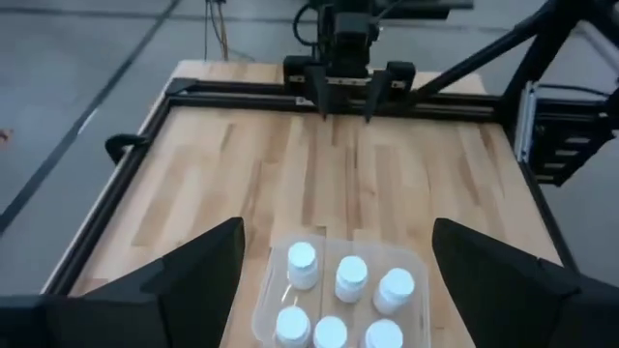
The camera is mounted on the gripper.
Q: How far back from the lens is the surface at (189, 66)?
A: about 34.8 in
Q: How far back from the lens is the surface at (377, 201)?
A: about 22.8 in
Q: How far back from the lens is the surface at (533, 86)?
A: about 24.9 in
Q: How far back from the lens is the surface at (26, 169)?
A: about 67.0 in
Q: How far back from the lens is the surface at (91, 63)?
A: about 95.3 in
